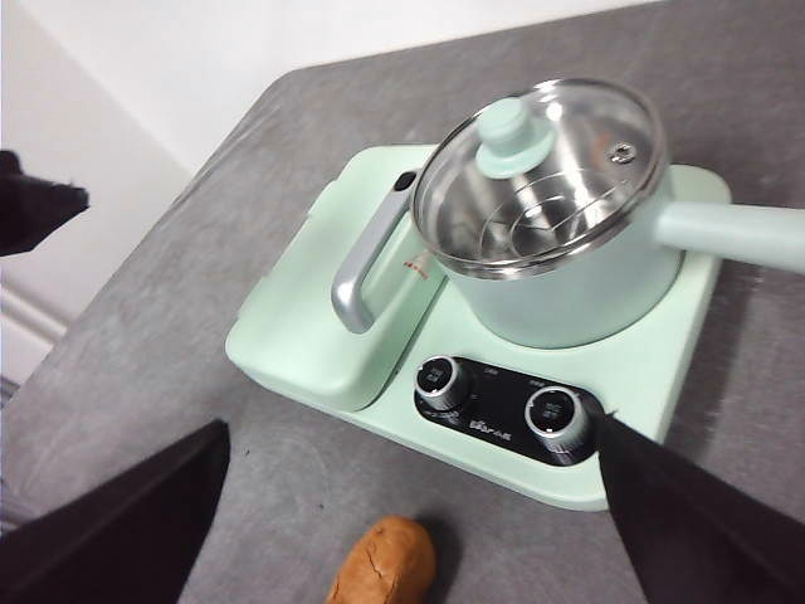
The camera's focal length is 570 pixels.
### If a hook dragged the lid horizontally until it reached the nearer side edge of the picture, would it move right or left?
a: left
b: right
b

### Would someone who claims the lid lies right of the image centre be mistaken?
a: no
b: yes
a

